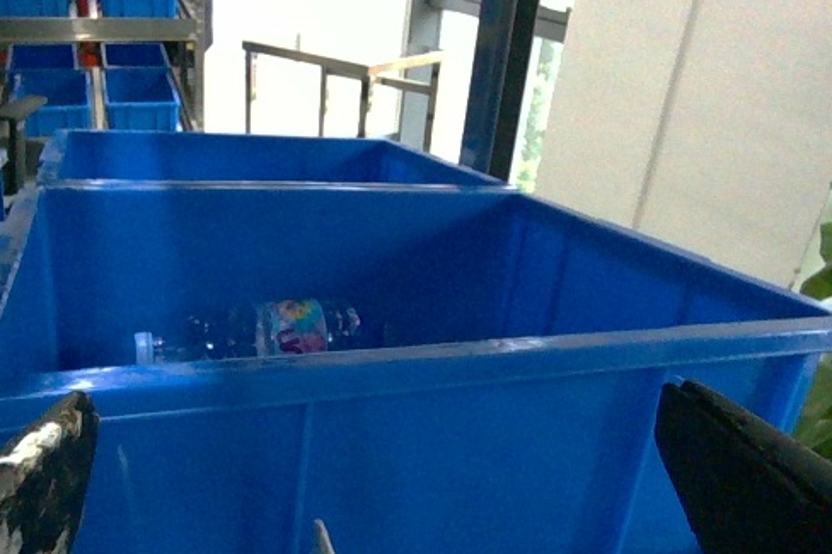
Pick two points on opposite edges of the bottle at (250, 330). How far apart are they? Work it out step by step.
Actual span ≈ 20.2 cm
Edge pixels: (136, 340), (360, 321)
Span in the image = sqrt((360 - 136)^2 + (340 - 321)^2) = 225 px
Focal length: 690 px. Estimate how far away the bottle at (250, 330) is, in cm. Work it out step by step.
Distance = focal length * actual span / span in the image = 690 * 20.2 / 225 = 61.9 cm
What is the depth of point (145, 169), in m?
0.91
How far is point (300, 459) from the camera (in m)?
0.29
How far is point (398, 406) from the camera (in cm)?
30.2
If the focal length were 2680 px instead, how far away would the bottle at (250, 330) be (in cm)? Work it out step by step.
Distance = focal length * actual span / span in the image = 2680 * 20.2 / 225 = 240.6 cm
